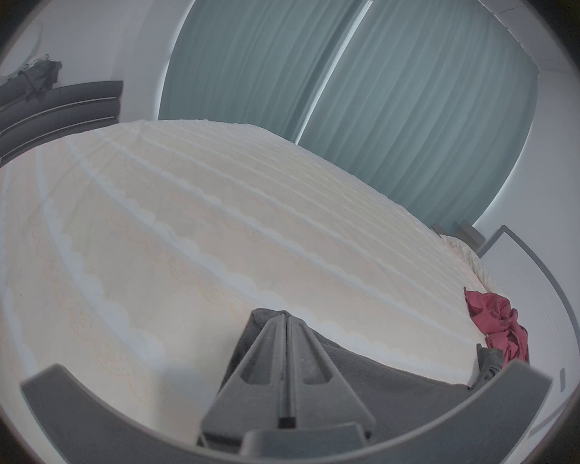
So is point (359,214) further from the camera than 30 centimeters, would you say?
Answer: yep
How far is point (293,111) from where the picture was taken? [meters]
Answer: approximately 1.096 meters
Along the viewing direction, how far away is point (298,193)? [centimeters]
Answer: approximately 33.2 centimeters
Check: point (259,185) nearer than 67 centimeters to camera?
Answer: yep
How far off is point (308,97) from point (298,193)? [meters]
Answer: approximately 1.153 meters
